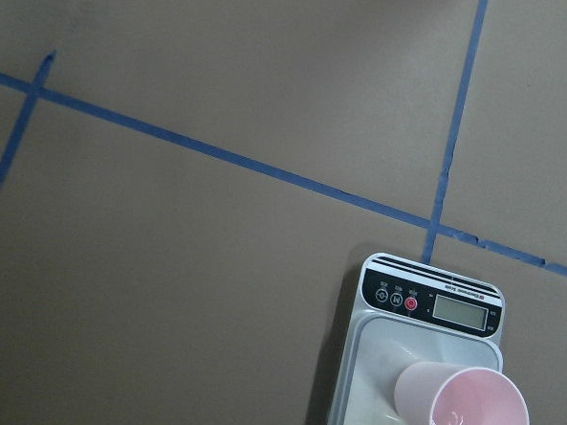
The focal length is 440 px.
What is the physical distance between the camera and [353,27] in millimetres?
466

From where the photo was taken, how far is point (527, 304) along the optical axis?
0.457 m

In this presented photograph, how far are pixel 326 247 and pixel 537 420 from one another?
27.5 cm

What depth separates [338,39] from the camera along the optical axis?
0.461 metres

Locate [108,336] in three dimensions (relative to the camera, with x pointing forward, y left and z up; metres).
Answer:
(0.387, 0.153, -0.109)

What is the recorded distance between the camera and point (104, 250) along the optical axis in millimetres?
396

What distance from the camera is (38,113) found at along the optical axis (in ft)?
1.319

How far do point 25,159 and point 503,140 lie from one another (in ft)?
1.555

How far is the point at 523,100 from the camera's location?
19.23 inches

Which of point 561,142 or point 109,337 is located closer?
point 109,337

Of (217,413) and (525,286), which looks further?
(525,286)

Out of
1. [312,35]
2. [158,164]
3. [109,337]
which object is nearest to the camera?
[109,337]

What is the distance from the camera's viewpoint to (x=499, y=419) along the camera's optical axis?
0.346 m

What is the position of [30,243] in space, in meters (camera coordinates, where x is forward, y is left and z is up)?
(0.386, 0.222, -0.027)

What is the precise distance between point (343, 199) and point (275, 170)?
0.073 metres

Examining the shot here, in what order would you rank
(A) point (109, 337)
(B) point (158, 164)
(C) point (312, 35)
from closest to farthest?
(A) point (109, 337), (B) point (158, 164), (C) point (312, 35)

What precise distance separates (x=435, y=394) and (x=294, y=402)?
0.139m

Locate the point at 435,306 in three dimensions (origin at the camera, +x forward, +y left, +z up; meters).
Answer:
(0.423, -0.144, -0.089)

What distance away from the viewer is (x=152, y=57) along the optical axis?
16.78 inches

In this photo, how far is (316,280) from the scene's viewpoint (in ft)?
1.388

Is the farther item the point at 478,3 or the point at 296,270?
the point at 478,3

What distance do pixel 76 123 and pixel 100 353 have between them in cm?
20.8

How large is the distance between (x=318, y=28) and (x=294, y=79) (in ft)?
0.205
